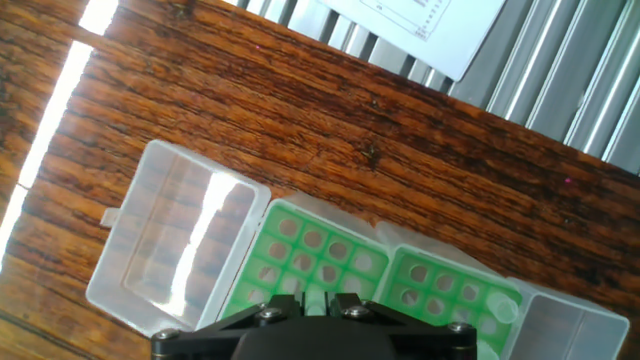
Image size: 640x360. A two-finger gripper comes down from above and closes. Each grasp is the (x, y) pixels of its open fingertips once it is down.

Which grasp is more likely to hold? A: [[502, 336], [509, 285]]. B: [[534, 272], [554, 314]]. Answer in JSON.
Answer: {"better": "A", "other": "misses"}

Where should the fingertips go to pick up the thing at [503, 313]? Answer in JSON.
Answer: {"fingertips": [[497, 290], [518, 332]]}

